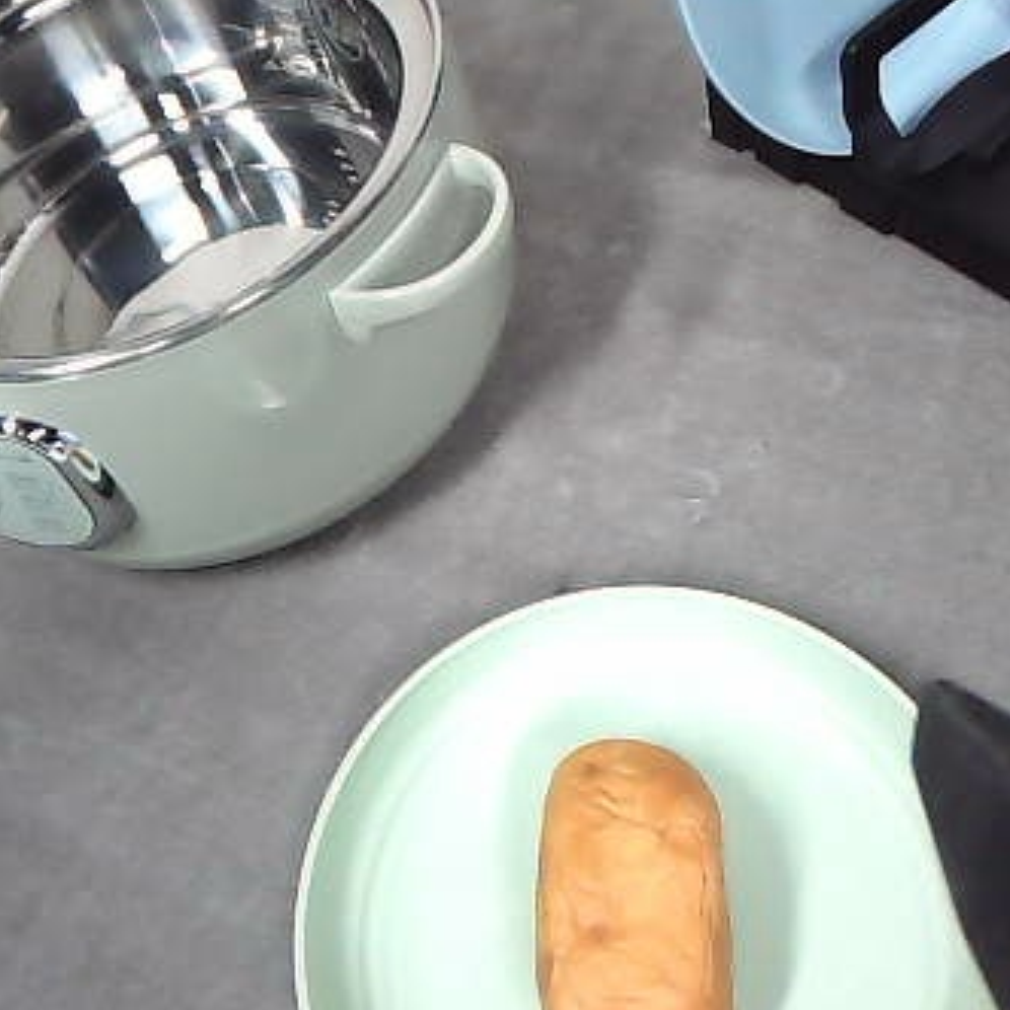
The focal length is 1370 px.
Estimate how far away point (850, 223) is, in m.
0.55
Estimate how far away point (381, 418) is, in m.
0.47
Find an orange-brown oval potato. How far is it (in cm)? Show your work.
Pixel: (637, 944)
Edge pixels: (536, 916), (725, 907)
Size in pixels = sqrt((725 - 536)^2 + (916 - 907)^2) = 189 px
Actual size ≈ 4.9 cm
Distance from the camera = focal length * actual size / size in pixels = 1370 * 4.9 / 189 = 35.5 cm
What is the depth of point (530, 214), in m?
0.60
